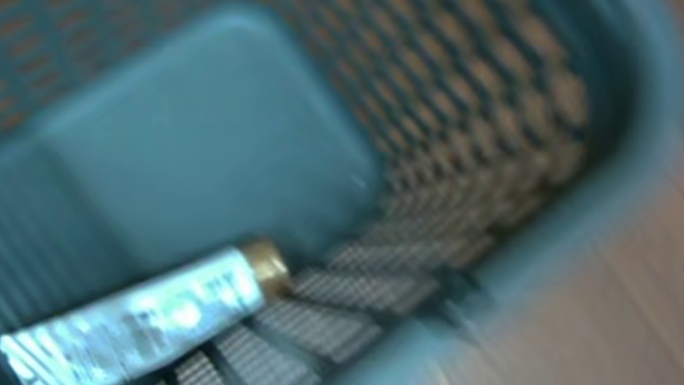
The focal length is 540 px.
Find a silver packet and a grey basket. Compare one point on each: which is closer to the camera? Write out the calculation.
Silver packet: pixel (146, 324), depth ≈ 40.2 cm
Grey basket: pixel (534, 40), depth ≈ 27.9 cm
Comparison: 27.9 < 40.2
Closer to the camera: grey basket
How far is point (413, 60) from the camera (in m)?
0.365
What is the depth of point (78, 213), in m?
0.448
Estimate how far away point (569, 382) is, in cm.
51.7
